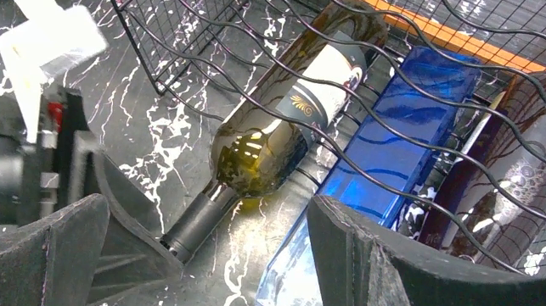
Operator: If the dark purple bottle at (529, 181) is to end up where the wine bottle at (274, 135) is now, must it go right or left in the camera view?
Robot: Left.
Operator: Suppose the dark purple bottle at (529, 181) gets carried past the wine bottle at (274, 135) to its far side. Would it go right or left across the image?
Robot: Left.
